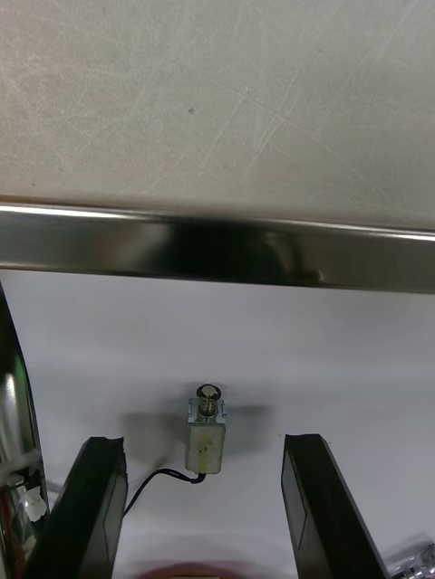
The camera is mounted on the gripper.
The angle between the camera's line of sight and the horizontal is 67 deg.
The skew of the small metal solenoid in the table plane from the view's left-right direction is 86 deg.
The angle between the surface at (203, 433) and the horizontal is 4 deg.
